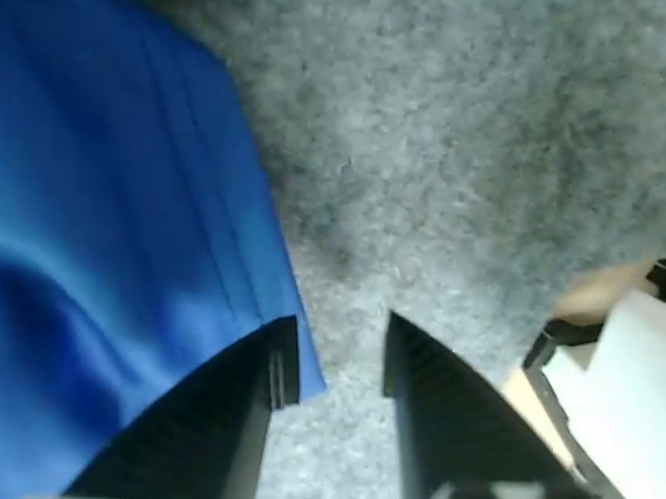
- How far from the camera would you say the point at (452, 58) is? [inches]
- 4.9 inches
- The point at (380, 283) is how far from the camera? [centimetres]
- 14.3 centimetres
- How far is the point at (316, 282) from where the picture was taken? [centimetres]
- 14.0 centimetres
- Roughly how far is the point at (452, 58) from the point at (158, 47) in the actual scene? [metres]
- 0.063 metres
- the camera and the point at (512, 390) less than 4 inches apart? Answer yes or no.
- no
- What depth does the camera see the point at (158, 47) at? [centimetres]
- 10.7 centimetres
